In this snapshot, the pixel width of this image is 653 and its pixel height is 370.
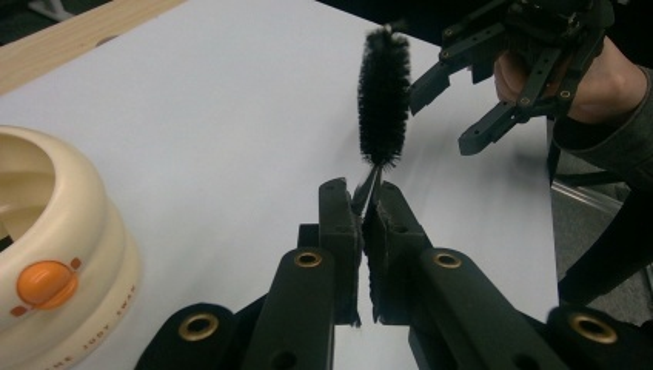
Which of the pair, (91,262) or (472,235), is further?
(472,235)

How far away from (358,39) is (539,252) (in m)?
0.347

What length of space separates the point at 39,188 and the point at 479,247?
0.317 metres

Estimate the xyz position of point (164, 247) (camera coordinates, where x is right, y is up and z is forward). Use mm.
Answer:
(-116, -44, 237)

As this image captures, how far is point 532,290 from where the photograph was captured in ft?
0.892

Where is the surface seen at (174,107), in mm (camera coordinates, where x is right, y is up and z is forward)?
(-148, 76, 325)

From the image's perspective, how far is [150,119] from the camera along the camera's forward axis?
0.310 metres

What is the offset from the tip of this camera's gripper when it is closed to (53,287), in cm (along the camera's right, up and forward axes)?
(-11.5, -3.2, 1.4)

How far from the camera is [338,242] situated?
0.265 feet

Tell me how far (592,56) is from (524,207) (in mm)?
158

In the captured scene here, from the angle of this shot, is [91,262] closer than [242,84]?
Yes

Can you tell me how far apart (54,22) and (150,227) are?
1781mm

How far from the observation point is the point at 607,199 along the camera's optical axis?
1.328 metres

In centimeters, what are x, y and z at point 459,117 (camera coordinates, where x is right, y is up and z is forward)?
(15.9, 8.1, 39.9)

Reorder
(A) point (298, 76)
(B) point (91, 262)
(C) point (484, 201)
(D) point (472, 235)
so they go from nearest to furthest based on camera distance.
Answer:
(B) point (91, 262) → (D) point (472, 235) → (C) point (484, 201) → (A) point (298, 76)

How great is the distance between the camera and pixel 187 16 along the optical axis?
428 millimetres

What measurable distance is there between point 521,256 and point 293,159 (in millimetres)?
220

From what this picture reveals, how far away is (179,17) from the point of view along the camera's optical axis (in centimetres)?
42.2

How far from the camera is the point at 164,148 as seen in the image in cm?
29.2

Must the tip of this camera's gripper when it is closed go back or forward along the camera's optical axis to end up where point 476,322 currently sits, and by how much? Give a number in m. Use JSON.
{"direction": "back", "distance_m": 0.060}

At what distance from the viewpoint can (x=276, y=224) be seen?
0.872ft

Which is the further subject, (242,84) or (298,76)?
(298,76)

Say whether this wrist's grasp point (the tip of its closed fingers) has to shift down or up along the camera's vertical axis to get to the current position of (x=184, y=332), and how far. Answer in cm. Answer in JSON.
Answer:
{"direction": "down", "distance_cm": 1.7}

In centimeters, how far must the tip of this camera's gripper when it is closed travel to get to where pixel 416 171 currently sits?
23.2

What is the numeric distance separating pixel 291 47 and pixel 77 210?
0.348m

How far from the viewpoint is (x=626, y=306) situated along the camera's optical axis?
1.023 meters

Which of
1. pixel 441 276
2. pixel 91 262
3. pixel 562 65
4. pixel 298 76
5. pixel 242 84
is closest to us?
pixel 441 276
